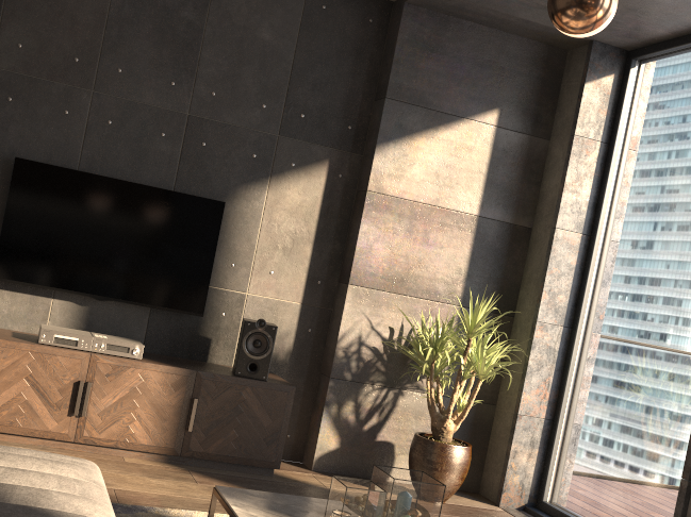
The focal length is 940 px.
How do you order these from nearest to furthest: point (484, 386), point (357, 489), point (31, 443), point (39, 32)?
point (357, 489) < point (31, 443) < point (39, 32) < point (484, 386)

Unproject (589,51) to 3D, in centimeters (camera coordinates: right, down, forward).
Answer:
(153, -130, 607)

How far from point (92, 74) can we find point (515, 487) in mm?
3662

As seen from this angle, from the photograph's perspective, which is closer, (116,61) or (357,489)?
(357,489)

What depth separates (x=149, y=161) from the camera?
5682 millimetres

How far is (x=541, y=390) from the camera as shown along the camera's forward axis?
6.04m

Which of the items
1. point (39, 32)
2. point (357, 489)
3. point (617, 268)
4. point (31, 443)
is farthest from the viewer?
point (617, 268)

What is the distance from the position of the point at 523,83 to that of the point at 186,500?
3490 mm

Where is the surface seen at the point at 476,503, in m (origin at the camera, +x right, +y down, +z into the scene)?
(0.82, 1.55, 5.95)

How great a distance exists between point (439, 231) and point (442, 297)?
0.43 metres

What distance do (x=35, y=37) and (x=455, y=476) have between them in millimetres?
3583

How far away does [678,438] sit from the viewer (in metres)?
5.05

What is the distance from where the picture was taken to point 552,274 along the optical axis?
6028mm

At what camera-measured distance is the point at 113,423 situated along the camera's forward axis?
5.16 metres

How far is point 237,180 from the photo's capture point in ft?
19.3

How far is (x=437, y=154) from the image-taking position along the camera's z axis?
6.10 m

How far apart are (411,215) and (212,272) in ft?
4.33

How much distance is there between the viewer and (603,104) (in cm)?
610

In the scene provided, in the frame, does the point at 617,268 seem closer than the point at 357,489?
No

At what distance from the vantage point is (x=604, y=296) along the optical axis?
5.91 m

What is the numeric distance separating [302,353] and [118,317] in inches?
47.4

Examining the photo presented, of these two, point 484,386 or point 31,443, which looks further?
point 484,386

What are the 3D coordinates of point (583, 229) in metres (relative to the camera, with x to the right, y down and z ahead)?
(1.51, -0.18, 6.09)
